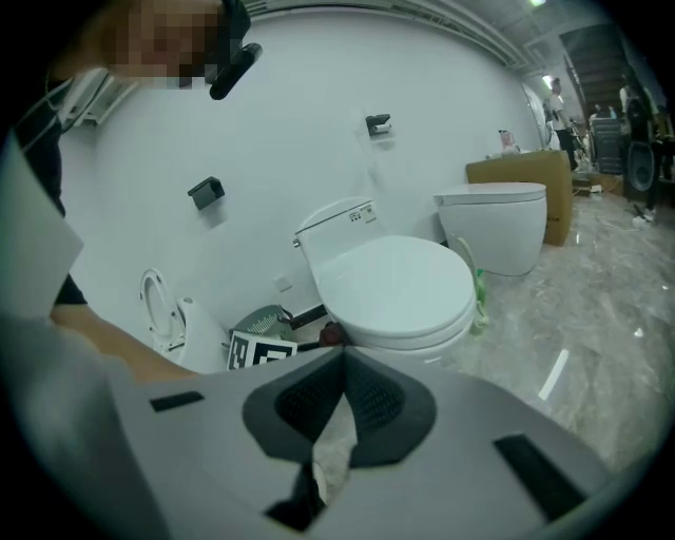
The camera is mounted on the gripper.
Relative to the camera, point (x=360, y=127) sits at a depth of 820 mm.
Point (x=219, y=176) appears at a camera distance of 739 mm.
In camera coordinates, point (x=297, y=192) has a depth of 886 mm.
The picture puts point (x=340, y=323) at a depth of 299 mm.
